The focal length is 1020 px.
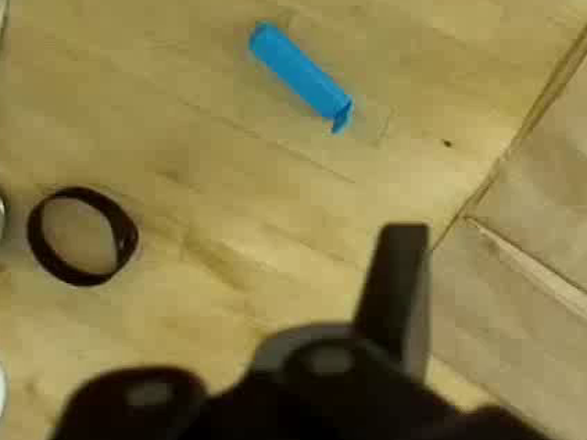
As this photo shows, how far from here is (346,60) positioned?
48.1 cm

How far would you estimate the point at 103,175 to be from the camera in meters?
0.565

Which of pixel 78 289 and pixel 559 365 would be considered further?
pixel 78 289

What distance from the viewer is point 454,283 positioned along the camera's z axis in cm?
51.4

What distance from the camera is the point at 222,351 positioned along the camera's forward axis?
59.2 cm

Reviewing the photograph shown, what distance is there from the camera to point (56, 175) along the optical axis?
1.890ft

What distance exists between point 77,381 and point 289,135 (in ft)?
0.732

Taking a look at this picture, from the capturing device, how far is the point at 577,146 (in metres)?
0.452

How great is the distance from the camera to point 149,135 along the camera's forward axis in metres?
0.542

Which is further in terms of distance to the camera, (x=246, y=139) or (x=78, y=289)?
(x=78, y=289)

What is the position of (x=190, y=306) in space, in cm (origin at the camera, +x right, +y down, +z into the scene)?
(-5.3, 4.6, 58.5)

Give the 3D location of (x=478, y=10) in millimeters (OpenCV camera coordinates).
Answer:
(81, -93, 443)

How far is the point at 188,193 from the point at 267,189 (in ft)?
0.147

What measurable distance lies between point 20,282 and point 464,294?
0.848 feet

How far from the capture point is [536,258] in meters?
0.488

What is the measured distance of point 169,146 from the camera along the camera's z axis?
0.541 m

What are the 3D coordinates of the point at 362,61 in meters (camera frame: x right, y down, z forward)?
(0.032, -0.074, 0.477)

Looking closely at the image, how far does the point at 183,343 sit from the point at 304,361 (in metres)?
0.488

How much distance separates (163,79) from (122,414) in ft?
1.394

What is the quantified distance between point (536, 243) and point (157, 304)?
0.724 feet
